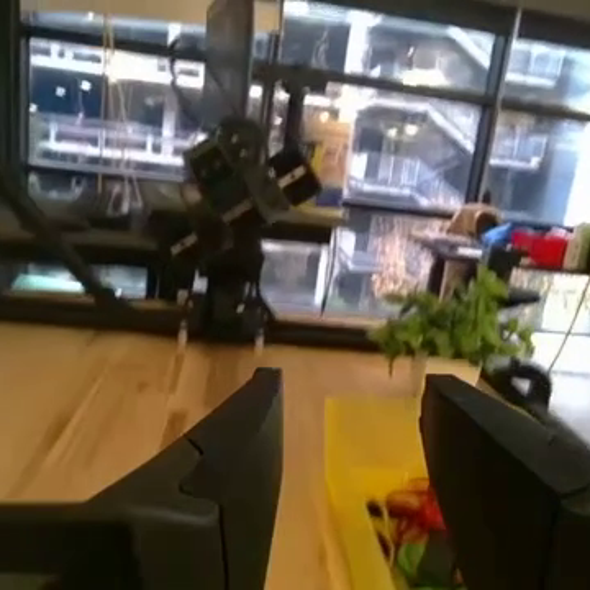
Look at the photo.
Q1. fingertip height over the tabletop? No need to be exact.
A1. 22 cm.

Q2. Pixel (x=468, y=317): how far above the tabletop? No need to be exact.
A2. 12 cm.

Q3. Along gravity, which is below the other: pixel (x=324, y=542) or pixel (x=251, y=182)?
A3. Pixel (x=324, y=542).

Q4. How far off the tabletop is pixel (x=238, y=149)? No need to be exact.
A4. 26 cm.

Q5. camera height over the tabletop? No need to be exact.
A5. 27 cm.

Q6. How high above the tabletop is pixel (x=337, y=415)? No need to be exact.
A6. 5 cm.

